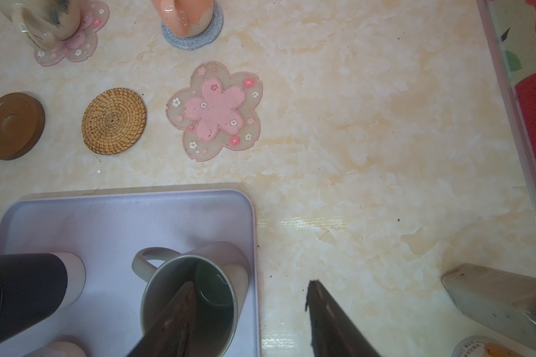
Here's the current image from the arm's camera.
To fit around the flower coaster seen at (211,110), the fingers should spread 5.8 inches.
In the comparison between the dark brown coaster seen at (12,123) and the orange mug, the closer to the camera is the orange mug.
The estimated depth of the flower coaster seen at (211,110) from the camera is 12.9 inches.
